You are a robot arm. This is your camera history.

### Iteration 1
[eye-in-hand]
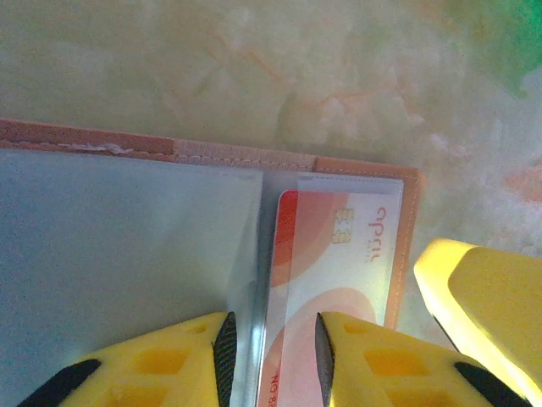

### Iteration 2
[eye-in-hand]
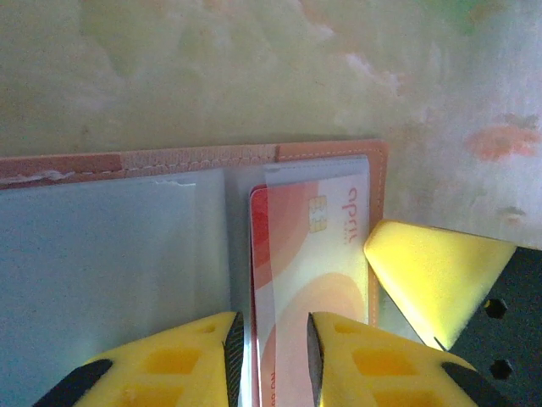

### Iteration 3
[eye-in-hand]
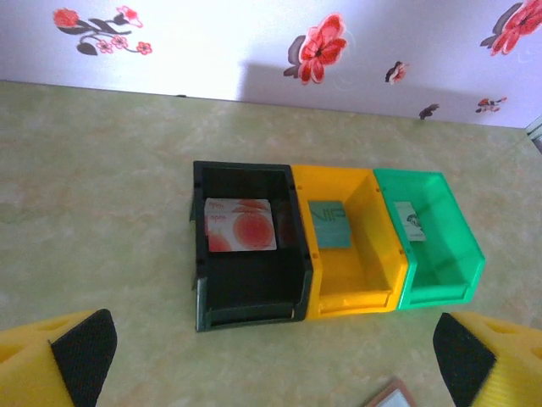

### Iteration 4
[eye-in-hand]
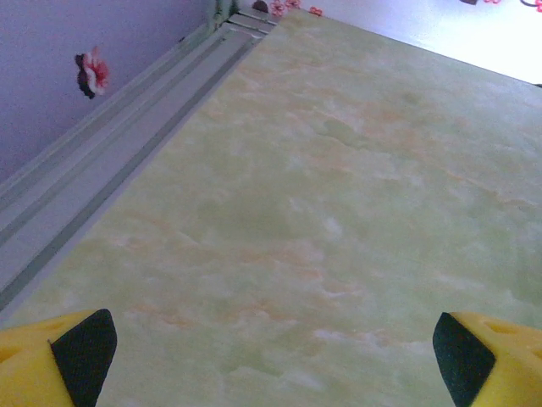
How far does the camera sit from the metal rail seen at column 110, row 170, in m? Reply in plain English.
The camera's distance to the metal rail seen at column 110, row 170 comes out to 0.238m.
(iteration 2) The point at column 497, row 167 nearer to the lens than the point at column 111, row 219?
No
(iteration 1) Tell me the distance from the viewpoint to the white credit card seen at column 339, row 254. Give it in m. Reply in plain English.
The estimated depth of the white credit card seen at column 339, row 254 from the camera is 0.107m.
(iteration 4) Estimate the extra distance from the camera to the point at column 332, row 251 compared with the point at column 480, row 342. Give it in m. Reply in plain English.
The offset in depth of the point at column 332, row 251 relative to the point at column 480, row 342 is 0.130m.
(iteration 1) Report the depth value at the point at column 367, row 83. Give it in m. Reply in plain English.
The point at column 367, row 83 sits 0.117m from the camera.
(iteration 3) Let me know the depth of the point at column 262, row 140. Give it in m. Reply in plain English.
As far as I can tell, the point at column 262, row 140 is 0.536m from the camera.
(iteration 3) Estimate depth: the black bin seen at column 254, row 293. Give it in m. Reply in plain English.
The black bin seen at column 254, row 293 sits 0.396m from the camera.
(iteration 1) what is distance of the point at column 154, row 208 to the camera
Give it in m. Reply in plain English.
The depth of the point at column 154, row 208 is 0.076m.
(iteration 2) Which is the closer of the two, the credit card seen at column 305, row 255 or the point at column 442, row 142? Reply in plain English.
Of the two, the credit card seen at column 305, row 255 and the point at column 442, row 142, the one nearest the camera is the credit card seen at column 305, row 255.
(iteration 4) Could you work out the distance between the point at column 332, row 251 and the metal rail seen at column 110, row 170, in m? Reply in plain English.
The straight-line distance between the point at column 332, row 251 and the metal rail seen at column 110, row 170 is 0.166m.
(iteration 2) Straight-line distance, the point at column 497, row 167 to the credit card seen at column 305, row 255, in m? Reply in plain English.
The Euclidean distance from the point at column 497, row 167 to the credit card seen at column 305, row 255 measures 0.198m.
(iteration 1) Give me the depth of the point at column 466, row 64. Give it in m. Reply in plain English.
Looking through the camera, the point at column 466, row 64 is about 0.152m away.
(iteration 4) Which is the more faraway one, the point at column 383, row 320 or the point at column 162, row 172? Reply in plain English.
Measured from the camera, the farther of the point at column 383, row 320 and the point at column 162, row 172 is the point at column 162, row 172.
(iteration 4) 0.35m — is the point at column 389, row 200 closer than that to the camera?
Yes
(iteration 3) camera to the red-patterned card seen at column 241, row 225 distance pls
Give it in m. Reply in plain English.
The camera sees the red-patterned card seen at column 241, row 225 at a depth of 0.429m.
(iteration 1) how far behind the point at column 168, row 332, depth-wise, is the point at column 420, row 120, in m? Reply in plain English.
The difference in camera distance, the point at column 420, row 120 minus the point at column 168, row 332, is 0.064m.
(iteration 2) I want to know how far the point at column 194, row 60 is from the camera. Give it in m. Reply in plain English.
The range from the camera to the point at column 194, row 60 is 0.081m.
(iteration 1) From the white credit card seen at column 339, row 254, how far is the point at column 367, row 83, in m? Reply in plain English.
A string stretched from the white credit card seen at column 339, row 254 to the point at column 367, row 83 would measure 0.060m.
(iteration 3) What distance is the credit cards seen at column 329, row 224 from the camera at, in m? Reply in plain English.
The credit cards seen at column 329, row 224 lie at roughly 0.470m from the camera.
